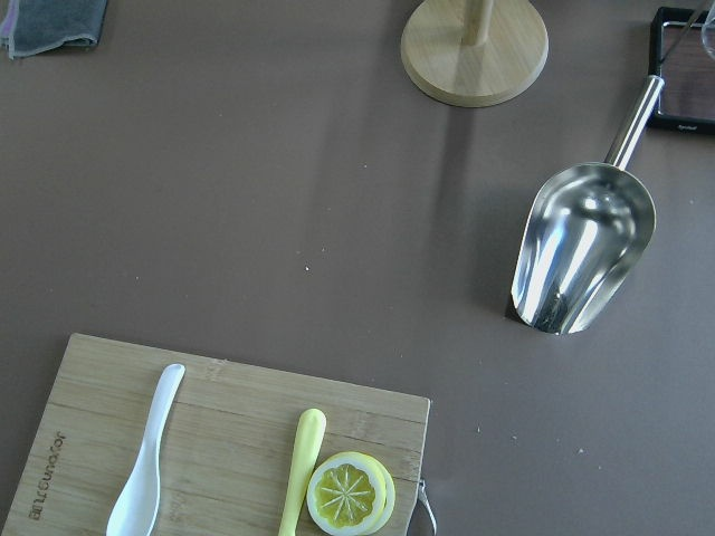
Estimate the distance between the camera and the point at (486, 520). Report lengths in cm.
40.5

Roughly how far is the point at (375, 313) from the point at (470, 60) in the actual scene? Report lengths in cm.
27.6

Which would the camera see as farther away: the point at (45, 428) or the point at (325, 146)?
point at (325, 146)

